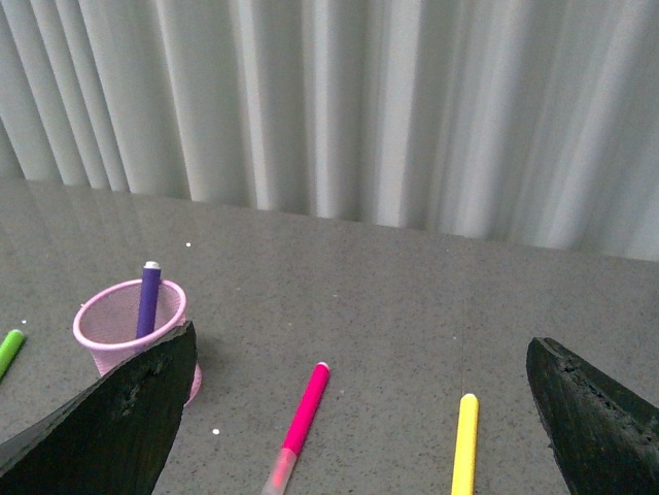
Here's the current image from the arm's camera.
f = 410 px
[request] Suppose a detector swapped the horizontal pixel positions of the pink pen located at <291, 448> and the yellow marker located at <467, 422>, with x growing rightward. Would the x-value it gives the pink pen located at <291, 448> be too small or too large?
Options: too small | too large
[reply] too large
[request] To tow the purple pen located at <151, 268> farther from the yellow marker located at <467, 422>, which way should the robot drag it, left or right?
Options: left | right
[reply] left
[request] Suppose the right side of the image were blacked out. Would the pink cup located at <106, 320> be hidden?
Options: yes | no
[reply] no
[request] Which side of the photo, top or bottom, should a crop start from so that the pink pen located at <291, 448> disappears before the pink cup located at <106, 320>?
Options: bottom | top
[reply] bottom
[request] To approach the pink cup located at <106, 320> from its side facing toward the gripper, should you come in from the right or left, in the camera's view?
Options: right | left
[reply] right
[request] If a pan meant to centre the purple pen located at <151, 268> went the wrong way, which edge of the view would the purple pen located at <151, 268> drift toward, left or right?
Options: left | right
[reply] left
